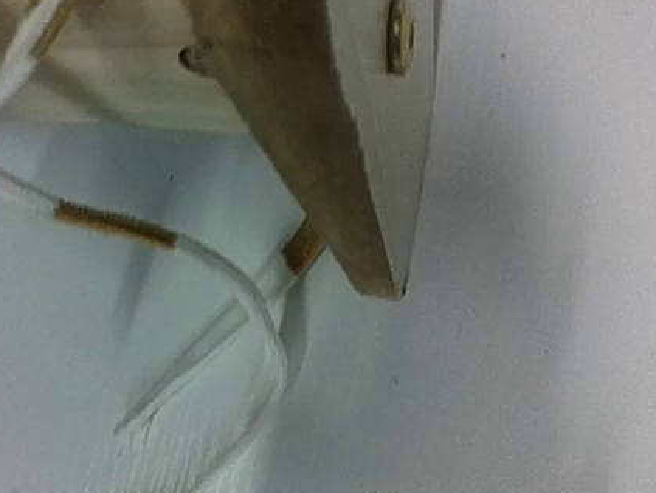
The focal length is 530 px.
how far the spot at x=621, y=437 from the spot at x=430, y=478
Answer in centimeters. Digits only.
6.0
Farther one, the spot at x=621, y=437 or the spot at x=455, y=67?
spot at x=455, y=67
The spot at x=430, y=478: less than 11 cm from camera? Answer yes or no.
no
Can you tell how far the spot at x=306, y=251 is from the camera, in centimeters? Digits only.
16.9
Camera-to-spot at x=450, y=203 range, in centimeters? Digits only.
16.5
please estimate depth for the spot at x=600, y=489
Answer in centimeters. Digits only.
13.4
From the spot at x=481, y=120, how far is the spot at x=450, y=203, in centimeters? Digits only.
3.2
